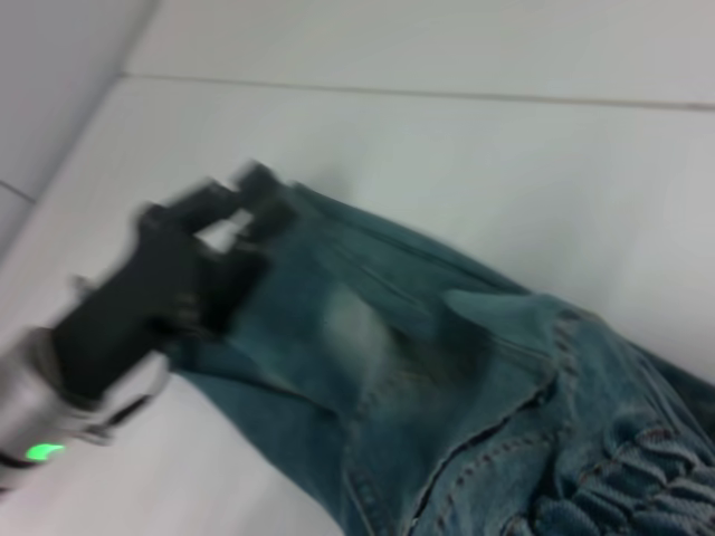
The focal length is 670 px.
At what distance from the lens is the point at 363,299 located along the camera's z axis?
17.89 inches

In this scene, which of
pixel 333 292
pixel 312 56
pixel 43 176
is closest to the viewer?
pixel 333 292

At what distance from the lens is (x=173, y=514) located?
0.491 m

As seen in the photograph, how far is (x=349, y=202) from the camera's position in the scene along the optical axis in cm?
53.3

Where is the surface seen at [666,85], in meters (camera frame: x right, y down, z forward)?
(0.185, -0.113, 0.419)

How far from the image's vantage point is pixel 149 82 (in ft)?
2.697

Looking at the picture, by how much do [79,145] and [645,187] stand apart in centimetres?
69.7

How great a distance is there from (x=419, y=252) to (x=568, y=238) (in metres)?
0.099

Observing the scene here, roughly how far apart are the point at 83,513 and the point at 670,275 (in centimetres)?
46.8

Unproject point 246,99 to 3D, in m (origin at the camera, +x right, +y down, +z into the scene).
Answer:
(-0.119, -0.171, 0.684)

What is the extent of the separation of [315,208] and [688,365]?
11.67 inches

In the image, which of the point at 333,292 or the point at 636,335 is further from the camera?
the point at 333,292

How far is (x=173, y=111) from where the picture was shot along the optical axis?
75.8 centimetres

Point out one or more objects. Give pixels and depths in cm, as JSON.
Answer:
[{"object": "shorts", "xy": [425, 367], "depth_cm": 40.6}]

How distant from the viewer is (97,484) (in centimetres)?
55.0

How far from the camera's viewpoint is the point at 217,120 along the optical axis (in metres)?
0.699

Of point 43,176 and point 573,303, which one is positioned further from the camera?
point 43,176

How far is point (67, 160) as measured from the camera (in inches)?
33.41
